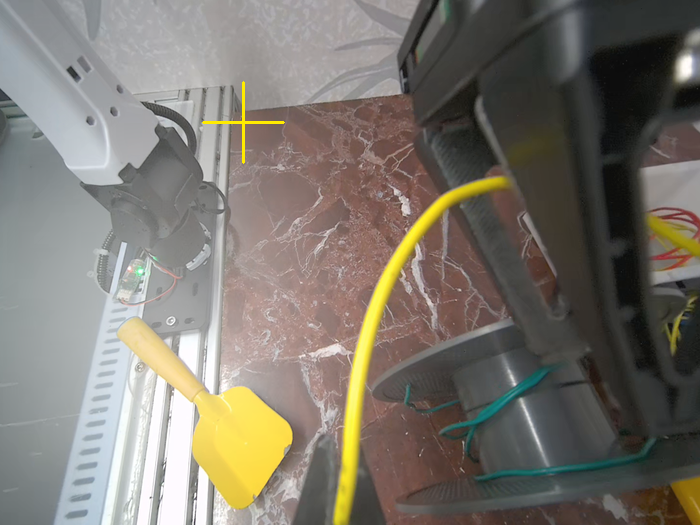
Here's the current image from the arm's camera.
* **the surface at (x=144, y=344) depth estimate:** 12.3 inches.
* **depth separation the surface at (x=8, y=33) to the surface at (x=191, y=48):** 13.2 inches.
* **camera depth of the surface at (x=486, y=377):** 8.1 inches.
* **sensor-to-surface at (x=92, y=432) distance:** 11.7 inches.
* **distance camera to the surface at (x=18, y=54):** 7.1 inches.
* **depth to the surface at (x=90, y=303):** 14.1 inches.
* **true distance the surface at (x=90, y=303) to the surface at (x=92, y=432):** 5.3 inches.
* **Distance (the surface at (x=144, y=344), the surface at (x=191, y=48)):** 17.5 inches.
